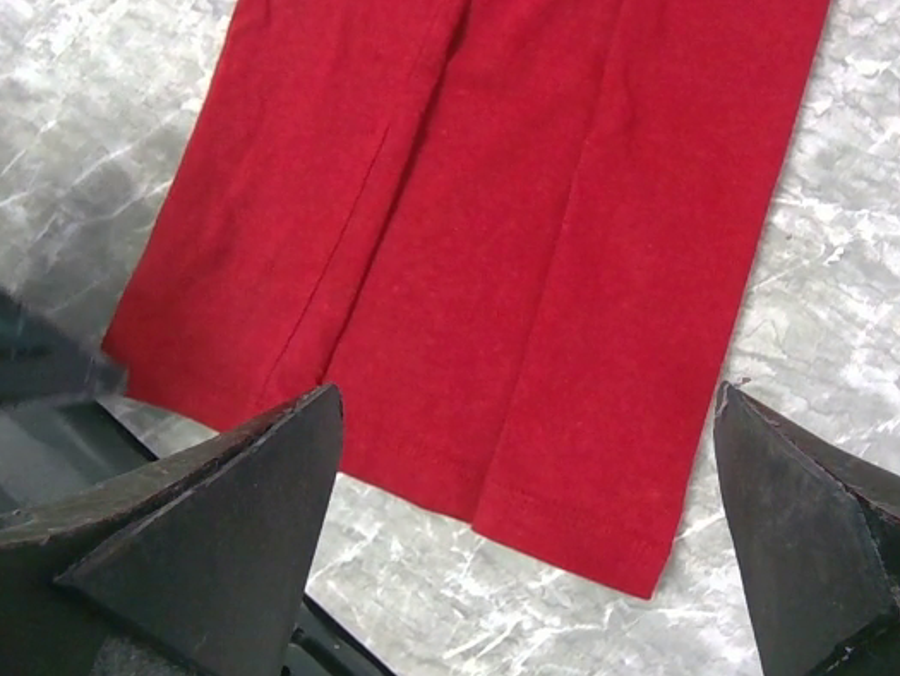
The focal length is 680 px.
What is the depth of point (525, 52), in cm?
31.4
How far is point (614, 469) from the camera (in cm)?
30.0
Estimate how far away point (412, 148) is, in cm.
32.4
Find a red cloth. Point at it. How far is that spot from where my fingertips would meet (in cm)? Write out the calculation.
Where the fingertips would meet: pixel (524, 403), depth ~ 14.9 cm
Red cloth: pixel (472, 189), depth ~ 31.9 cm
Ahead = object depth - fingertip depth = 31.9 - 14.9 = 17.0 cm
Right of the fingertips ~ -3.1 cm
Down from the fingertips ~ -8.0 cm
Total distance = sqrt(ahead**2 + right**2 + down**2) = sqrt(17.0**2 + (-3.1)**2 + (-8.0)**2) = 19.0 cm
